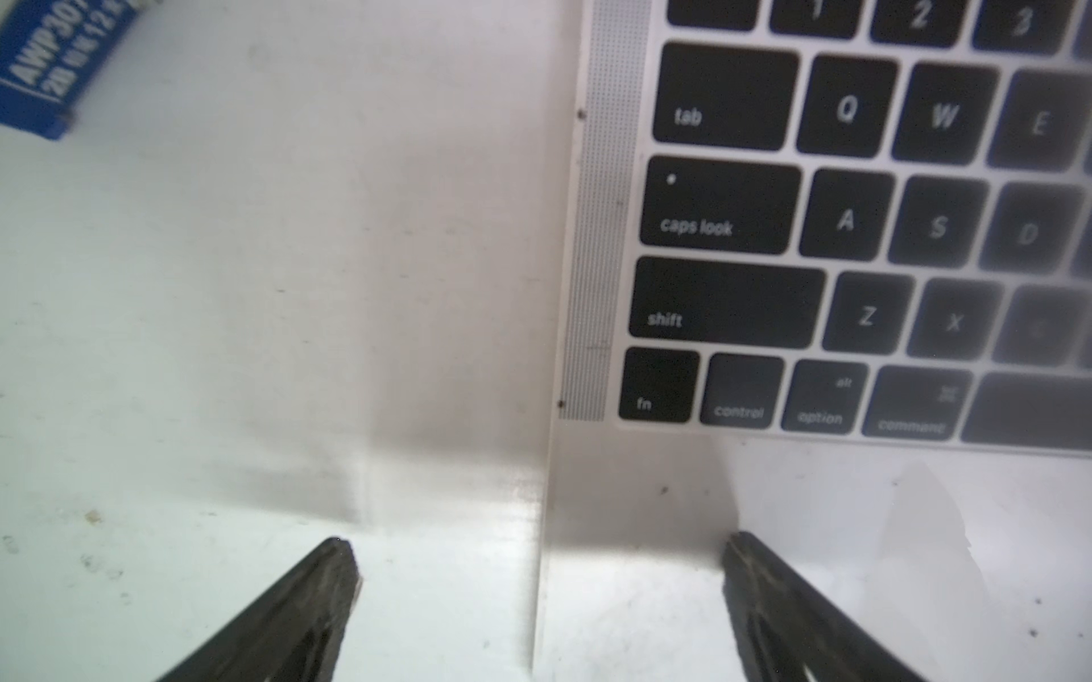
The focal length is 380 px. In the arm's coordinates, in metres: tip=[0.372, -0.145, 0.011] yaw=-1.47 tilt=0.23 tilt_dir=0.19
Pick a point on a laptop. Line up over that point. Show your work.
Laptop: at (828, 280)
Where the gripper would land: (540, 530)
Offset right in the picture ~ 0.063 m
Offset up in the picture ~ 0.063 m
Picture right, in the arm's axes = (cos(yaw), sin(yaw)) = (cos(-1.47), sin(-1.47)) = (0.101, -0.995)
Picture up, in the arm's axes = (-sin(yaw), cos(yaw)) = (0.995, 0.101)
Move = offset right * picture right + offset up * picture up = 0.063 * (0.101, -0.995) + 0.063 * (0.995, 0.101) = (0.069, -0.056) m
New position = tip + move = (0.372, -0.145) + (0.069, -0.056) = (0.441, -0.201) m
Distance to move = sqrt(0.069**2 + (-0.056)**2) = 0.089 m
Already lined up (within 0.02 m)? 0.089 >= 0.02, so no
